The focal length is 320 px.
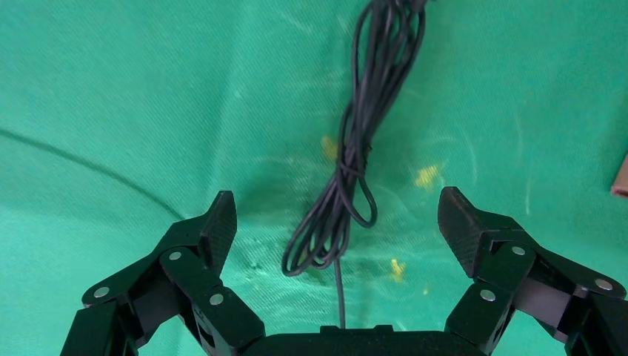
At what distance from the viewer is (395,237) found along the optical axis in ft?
0.60

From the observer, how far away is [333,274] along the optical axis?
181mm

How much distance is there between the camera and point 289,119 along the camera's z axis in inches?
6.04

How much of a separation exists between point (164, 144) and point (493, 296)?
0.455 ft

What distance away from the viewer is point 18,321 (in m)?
0.16

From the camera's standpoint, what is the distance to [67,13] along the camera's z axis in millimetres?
126

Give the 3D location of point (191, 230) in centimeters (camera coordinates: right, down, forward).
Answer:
(-4.4, 1.7, 11.3)

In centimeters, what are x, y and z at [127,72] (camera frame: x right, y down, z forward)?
(-8.0, -4.6, 13.5)

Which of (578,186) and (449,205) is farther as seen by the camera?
(578,186)

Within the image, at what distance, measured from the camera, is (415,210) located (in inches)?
7.11

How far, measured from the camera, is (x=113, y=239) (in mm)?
154

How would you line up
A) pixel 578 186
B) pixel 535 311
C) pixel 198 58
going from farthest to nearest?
pixel 578 186
pixel 198 58
pixel 535 311

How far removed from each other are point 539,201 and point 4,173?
0.910ft

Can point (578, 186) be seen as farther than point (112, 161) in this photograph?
Yes

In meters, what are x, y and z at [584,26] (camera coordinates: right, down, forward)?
(0.142, -0.082, 0.170)

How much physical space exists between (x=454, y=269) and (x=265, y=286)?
0.12 metres

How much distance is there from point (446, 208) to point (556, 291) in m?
0.06

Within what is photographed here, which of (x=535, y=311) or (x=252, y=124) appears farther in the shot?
(x=252, y=124)

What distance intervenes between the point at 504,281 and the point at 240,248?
0.12 meters

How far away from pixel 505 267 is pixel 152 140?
0.14m

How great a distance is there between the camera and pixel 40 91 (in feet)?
0.43

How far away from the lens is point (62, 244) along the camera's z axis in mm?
150

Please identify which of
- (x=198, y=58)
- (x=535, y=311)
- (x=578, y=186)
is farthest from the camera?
(x=578, y=186)
